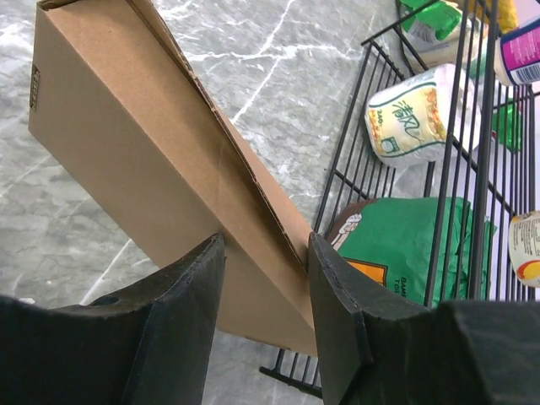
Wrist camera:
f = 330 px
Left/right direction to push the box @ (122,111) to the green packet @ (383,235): right.
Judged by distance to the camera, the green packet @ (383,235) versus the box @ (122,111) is farther.
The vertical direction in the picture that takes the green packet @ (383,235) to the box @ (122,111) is up.
